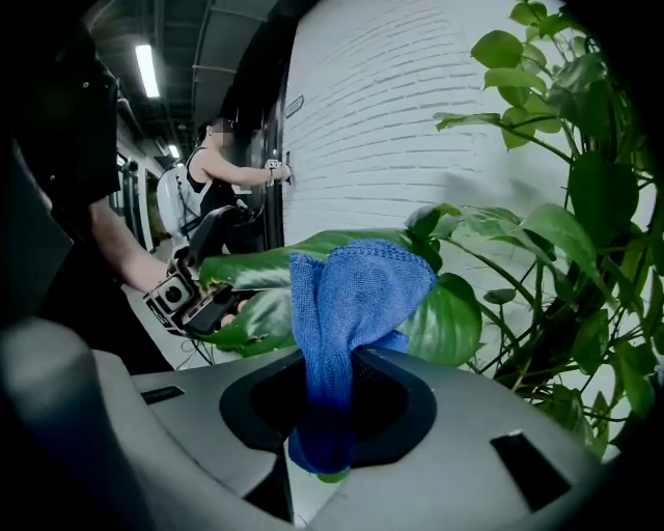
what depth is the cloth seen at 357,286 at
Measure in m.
0.094
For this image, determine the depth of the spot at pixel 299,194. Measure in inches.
48.0
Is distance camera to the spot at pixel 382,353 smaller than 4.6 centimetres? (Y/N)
N
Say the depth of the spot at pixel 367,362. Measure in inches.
2.9
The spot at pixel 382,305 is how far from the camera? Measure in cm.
9.4
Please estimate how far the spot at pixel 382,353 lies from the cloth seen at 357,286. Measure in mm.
41
